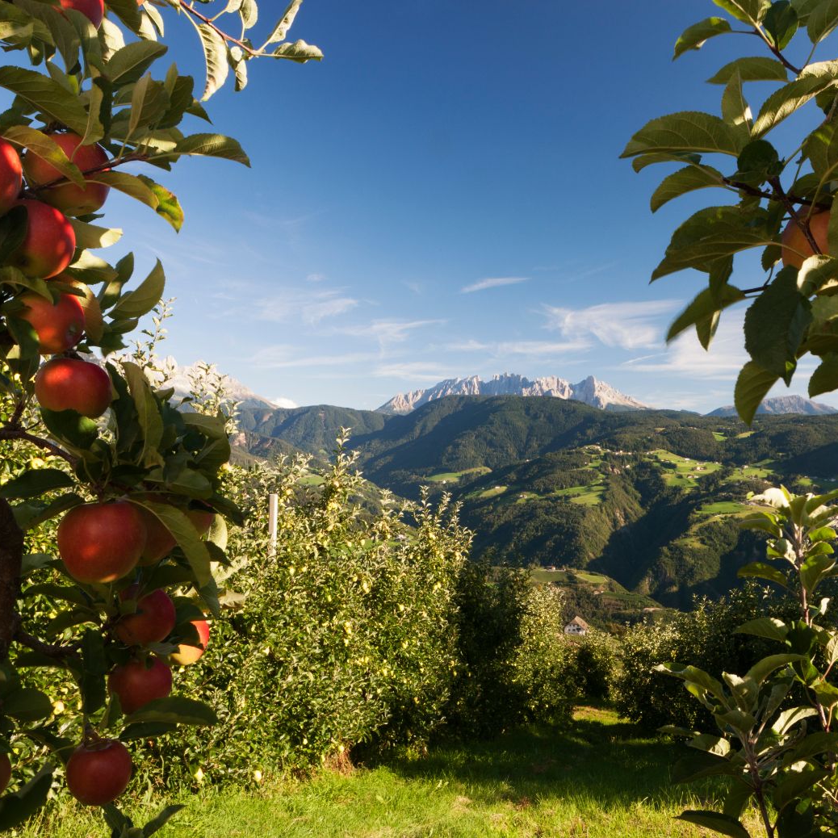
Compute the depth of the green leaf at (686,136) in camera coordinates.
Roughly 52 centimetres
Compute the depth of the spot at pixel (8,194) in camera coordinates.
Roughly 52 centimetres
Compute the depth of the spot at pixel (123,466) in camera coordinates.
Roughly 54 centimetres
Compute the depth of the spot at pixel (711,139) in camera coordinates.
Roughly 52 centimetres
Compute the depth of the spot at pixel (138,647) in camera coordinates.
Roughly 57 centimetres
